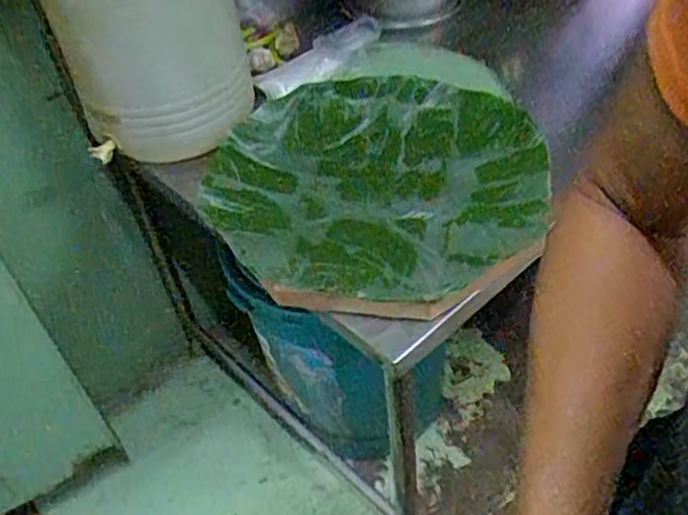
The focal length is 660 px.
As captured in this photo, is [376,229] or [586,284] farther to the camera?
[376,229]

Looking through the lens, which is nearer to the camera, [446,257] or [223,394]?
[446,257]

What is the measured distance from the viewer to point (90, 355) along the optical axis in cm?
136.7

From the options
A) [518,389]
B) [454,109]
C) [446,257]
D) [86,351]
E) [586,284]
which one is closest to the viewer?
[586,284]

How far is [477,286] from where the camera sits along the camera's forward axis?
799 millimetres

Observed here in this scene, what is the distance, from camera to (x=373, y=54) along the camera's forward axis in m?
1.116

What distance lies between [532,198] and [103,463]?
3.505 feet

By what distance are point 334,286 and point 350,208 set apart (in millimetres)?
151

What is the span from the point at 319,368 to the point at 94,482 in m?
0.571

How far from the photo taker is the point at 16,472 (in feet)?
4.117

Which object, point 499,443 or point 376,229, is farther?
point 499,443

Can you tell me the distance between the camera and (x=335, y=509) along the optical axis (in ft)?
4.507

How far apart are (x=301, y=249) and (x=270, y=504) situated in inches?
30.45

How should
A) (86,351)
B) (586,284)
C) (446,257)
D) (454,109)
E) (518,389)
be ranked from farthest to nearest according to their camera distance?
(518,389)
(86,351)
(454,109)
(446,257)
(586,284)

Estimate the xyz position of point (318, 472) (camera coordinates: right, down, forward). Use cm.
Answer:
(-5.6, 47.1, 145.5)

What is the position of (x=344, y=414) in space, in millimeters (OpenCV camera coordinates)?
(1, 306, 1289)

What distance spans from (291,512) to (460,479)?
1.179 ft

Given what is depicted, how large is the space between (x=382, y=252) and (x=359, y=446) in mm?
650

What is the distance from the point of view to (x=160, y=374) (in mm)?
1520

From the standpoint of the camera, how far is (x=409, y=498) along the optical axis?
4.493ft

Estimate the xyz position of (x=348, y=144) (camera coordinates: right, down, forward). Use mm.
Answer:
(7, -170, 1000)

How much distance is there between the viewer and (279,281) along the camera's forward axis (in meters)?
0.833

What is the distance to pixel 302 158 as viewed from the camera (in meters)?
0.988
